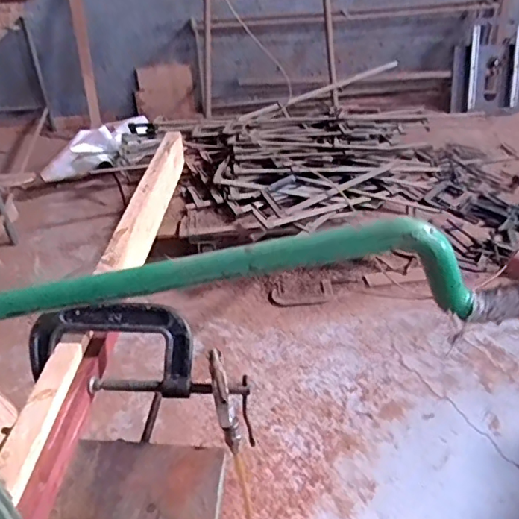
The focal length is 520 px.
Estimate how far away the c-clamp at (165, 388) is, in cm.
62.8
